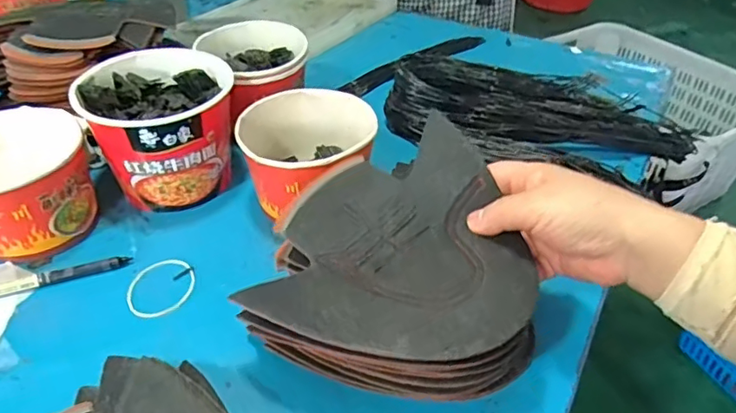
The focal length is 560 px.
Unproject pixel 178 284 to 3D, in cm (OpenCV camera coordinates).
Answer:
(-15.2, 6.2, 44.4)

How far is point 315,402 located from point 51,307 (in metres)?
0.220

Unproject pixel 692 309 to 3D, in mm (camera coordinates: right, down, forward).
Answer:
(179, 57, 306)

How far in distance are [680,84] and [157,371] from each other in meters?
1.968

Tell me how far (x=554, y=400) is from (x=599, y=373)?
99.9 cm

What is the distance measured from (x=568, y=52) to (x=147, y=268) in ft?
2.156

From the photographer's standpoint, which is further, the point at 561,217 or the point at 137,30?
the point at 137,30

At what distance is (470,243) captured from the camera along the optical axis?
0.369m

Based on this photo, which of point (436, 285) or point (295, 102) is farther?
point (295, 102)

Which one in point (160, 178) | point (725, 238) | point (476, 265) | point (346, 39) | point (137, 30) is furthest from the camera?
point (346, 39)

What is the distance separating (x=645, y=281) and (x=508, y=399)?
12.0 centimetres

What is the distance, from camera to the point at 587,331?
1.353ft

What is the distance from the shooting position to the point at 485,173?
0.389m

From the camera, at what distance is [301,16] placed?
2.749ft

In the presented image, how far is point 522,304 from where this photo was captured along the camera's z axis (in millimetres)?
329

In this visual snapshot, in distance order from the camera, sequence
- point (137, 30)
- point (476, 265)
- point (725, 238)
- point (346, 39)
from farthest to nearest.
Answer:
point (346, 39), point (137, 30), point (476, 265), point (725, 238)

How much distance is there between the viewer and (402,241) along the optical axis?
0.376m

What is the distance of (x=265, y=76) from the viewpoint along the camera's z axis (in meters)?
0.546

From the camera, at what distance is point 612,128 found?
1.932 ft

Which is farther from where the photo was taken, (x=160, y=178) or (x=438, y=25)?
(x=438, y=25)

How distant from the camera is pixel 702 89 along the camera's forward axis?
5.864ft

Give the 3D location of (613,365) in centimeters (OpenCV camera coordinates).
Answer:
(55.3, 35.9, 125.2)

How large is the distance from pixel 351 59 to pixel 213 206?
0.353m
